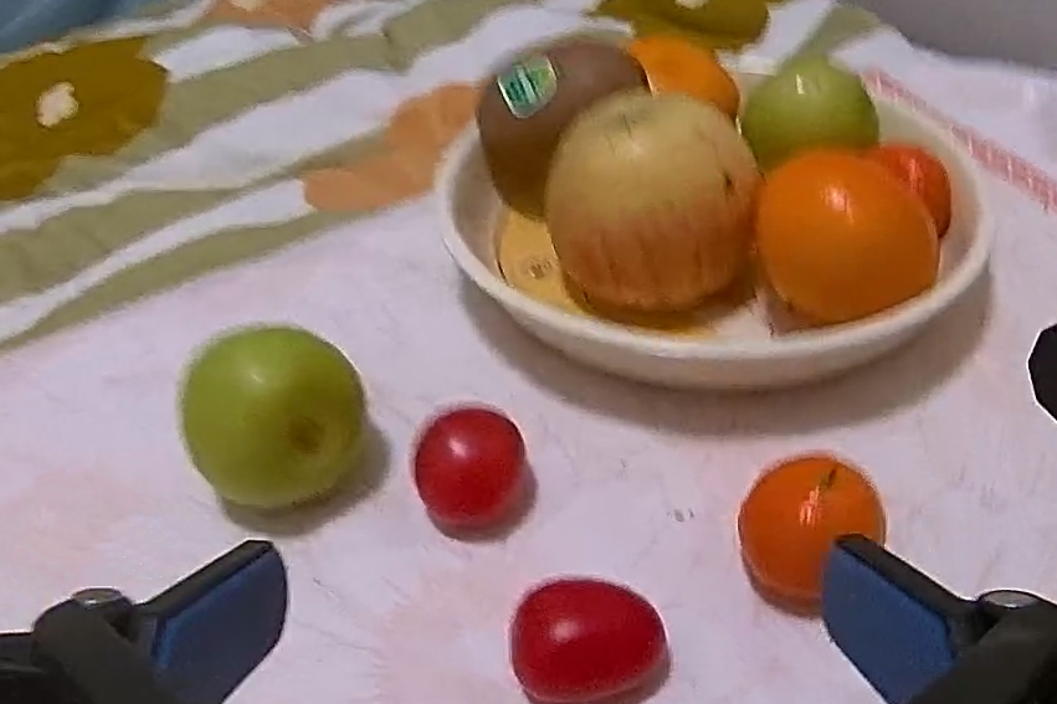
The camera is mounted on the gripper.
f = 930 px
Operator: If things can only be pushed leftward in the camera's view, which of the kiwi or the green apple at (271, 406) should be pushed to widen the gap between them?
[1] the kiwi
[2] the green apple
Robot: 2
Operator: For a grab at the centre of this view, which way should the robot correct to get the green apple, left or right?
[1] right
[2] left
Robot: 2
Operator: If this picture were rotated 90 degrees clockwise, which of the green apple or the kiwi would be further left?
[1] the kiwi
[2] the green apple
Robot: 2
